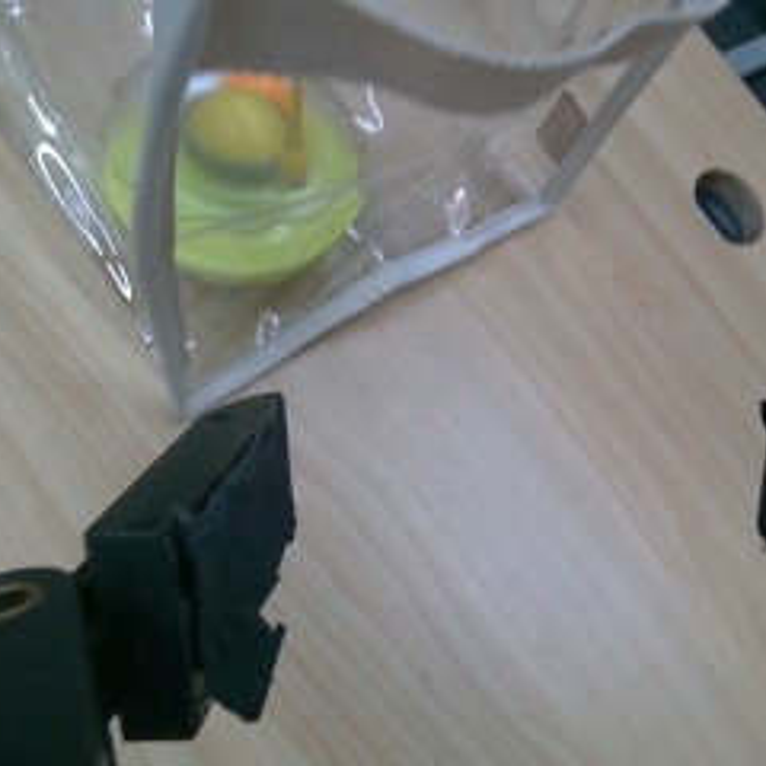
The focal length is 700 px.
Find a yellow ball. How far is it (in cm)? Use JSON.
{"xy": [234, 119], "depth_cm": 23.7}
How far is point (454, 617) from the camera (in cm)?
26.4
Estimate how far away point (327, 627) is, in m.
0.246
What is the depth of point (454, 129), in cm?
33.8
